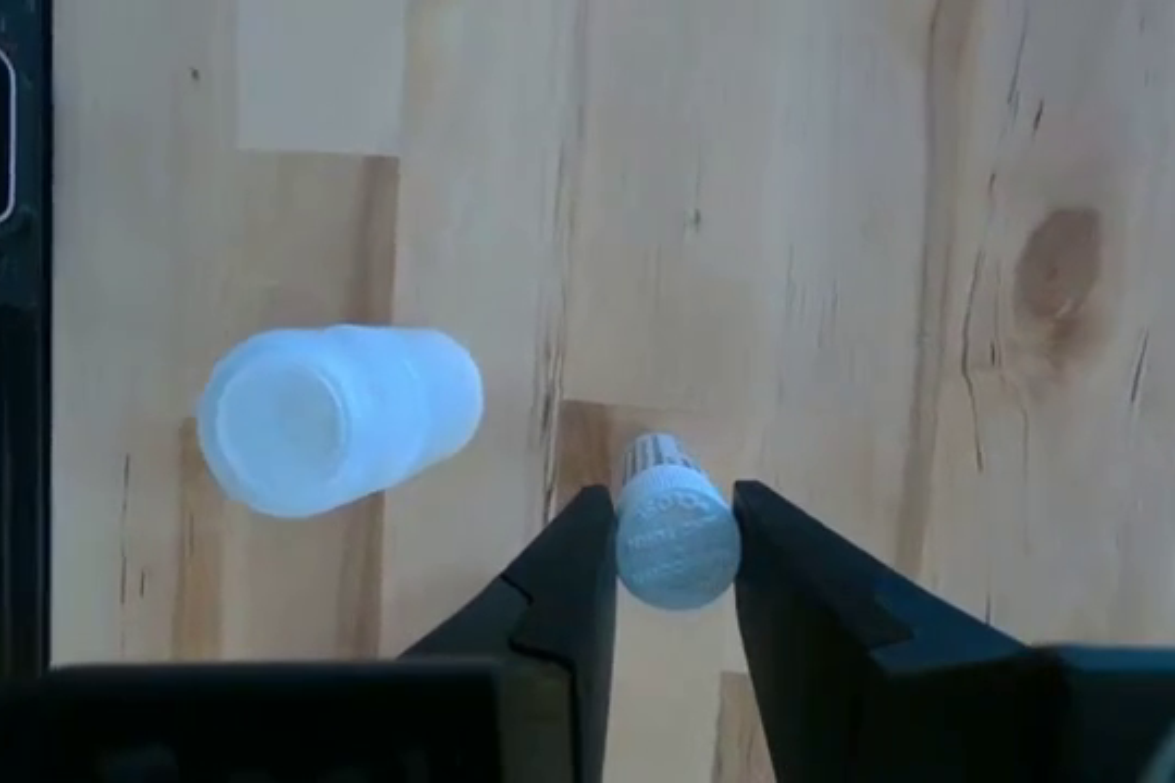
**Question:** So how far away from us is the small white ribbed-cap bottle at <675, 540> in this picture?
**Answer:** 0.096 m

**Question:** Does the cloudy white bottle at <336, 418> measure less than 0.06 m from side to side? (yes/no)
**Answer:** yes

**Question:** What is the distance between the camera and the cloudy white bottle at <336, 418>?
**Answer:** 0.111 m

